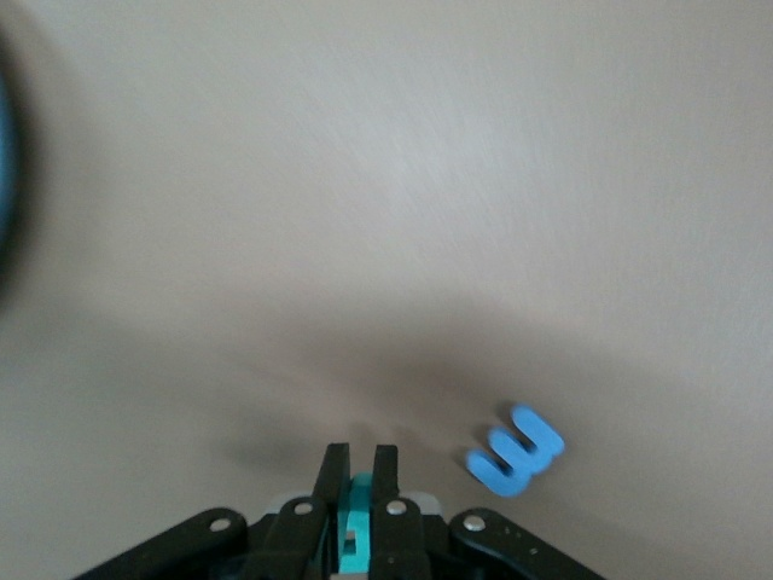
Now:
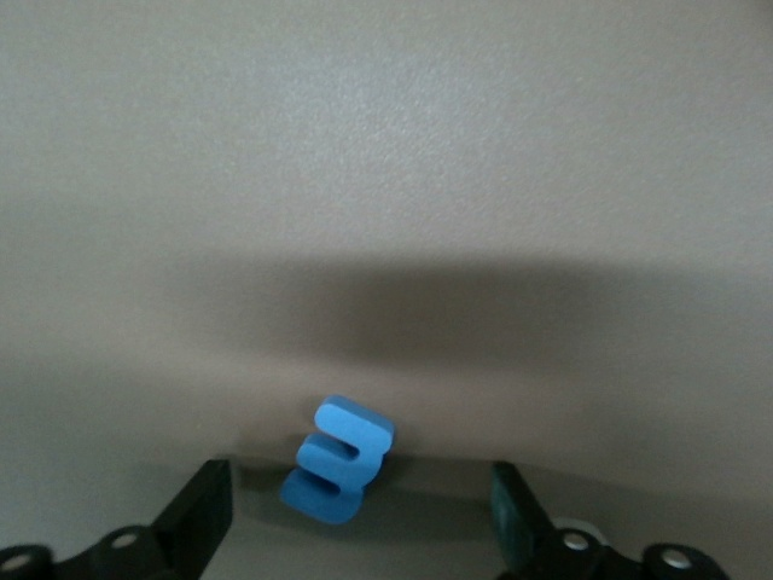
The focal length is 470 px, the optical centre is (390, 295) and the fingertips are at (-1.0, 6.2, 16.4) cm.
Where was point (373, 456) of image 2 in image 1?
[546, 454]
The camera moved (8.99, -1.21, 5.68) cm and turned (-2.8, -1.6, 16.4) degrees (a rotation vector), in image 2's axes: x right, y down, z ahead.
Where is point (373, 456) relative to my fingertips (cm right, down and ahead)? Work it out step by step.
Same point in image 1: (546, 454)
Lens distortion: small
With the camera's turn undone = (546, 454) rotated by (2.8, 1.6, -16.4) degrees = (594, 379)
Parallax in x = 594 - 373 = 221 px
Pixels from centre = 594 - 390 = 204 px
Depth = (focal length · move right - pixels from centre · move ahead) / parallax = (470 · 8.99 - 204 · 5.68) / 221 = (4225.3 - 1158.72) / 221 = 3066.58 / 221 = 13.9 cm
Right of the camera = (x - centre x) · depth / focal length = (373 - 390) · 13.9 / 470 = -0.5 cm
Down from the camera = (y - centre y) · depth / focal length = (456 - 295) · 13.9 / 470 = 4.8 cm
From the fingertips = (right, down, depth) - fingertips = (-0.5, 4.8, 13.9) - (-1.0, 6.2, 16.4) = (0.5, -1.4, -2.5) cm
Is that point where the fingertips would close? maybe
